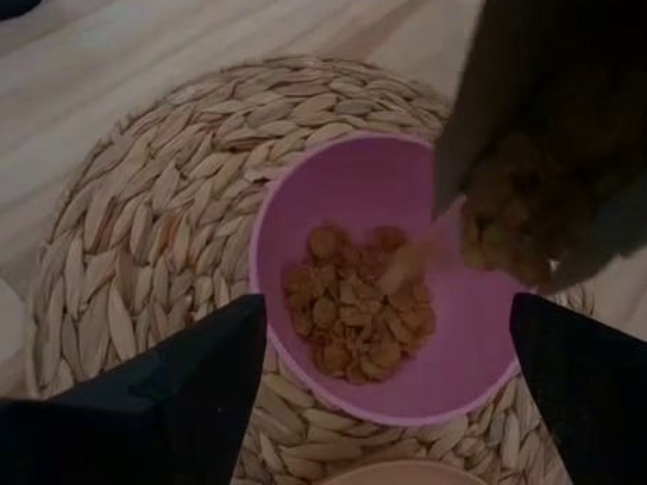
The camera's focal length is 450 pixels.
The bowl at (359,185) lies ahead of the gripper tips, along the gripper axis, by 162 mm.
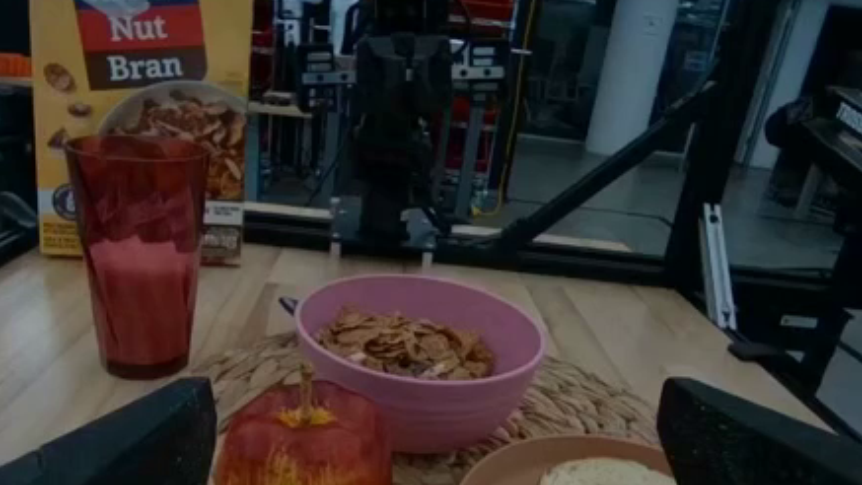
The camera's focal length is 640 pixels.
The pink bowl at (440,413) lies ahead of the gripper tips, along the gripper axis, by 196 mm.
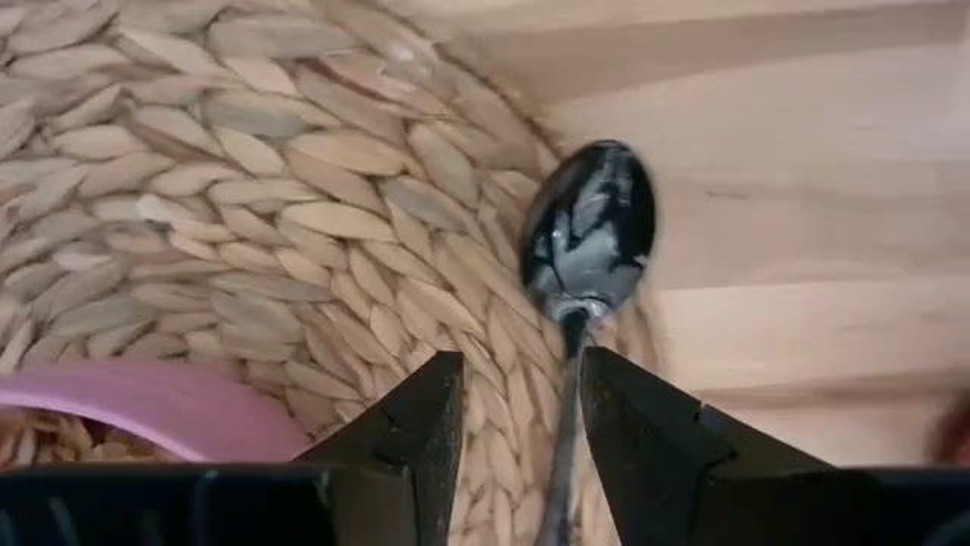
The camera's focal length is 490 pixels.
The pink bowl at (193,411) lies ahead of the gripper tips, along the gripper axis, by 16 mm.
